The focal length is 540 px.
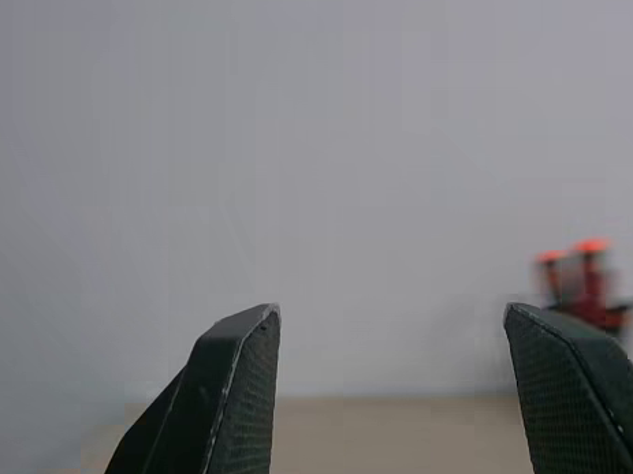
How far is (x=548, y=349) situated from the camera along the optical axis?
0.08 m

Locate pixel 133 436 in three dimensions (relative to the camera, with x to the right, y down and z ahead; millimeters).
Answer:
(-23, 25, 66)

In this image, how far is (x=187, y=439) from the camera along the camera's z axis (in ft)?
0.20

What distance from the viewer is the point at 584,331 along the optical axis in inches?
3.04

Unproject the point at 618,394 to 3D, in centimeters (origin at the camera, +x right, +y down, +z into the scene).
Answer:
(3.7, 1.9, 6.3)

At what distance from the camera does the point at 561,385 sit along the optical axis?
0.242ft

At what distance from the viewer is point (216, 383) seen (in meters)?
0.07

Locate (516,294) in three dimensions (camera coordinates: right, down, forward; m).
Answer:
(0.235, 0.068, 0.624)

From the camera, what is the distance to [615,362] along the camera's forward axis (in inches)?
2.68

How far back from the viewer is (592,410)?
0.208ft

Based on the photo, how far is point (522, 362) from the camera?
95mm

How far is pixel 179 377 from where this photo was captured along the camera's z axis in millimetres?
73
